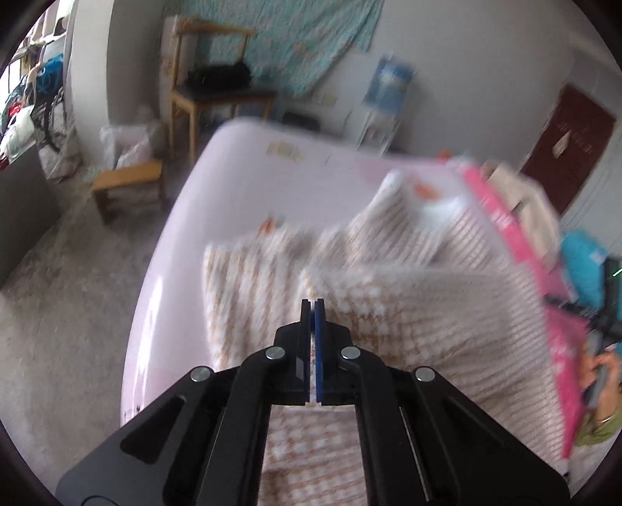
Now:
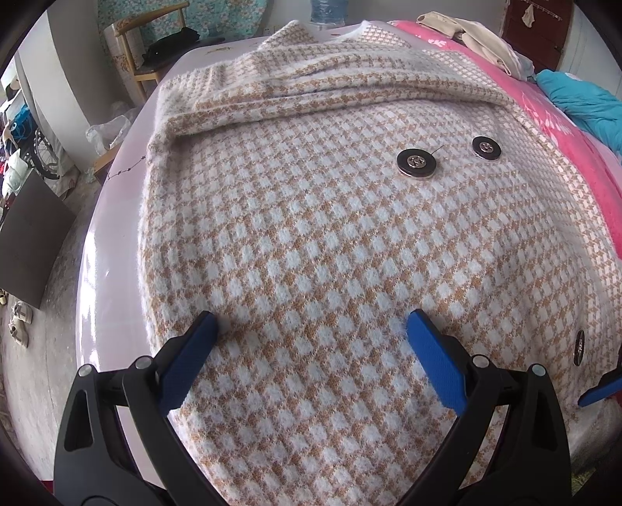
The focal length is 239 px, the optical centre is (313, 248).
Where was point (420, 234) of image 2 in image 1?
out of view
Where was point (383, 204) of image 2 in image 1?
out of view
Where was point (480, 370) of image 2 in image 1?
on the gripper
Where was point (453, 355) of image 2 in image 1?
on the gripper
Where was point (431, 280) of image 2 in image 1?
out of view
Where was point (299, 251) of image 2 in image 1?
out of view
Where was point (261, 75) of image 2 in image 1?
hidden
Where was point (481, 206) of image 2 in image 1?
out of view
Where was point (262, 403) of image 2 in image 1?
out of view
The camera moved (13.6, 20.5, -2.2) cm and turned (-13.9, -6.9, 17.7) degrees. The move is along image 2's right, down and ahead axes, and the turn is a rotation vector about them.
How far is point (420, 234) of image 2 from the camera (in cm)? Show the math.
In image 1: out of view, so can't triangulate
Depth by eye ≈ 12.0 cm
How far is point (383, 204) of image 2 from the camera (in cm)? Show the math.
In image 1: out of view, so can't triangulate
Depth by eye ≈ 13.0 cm
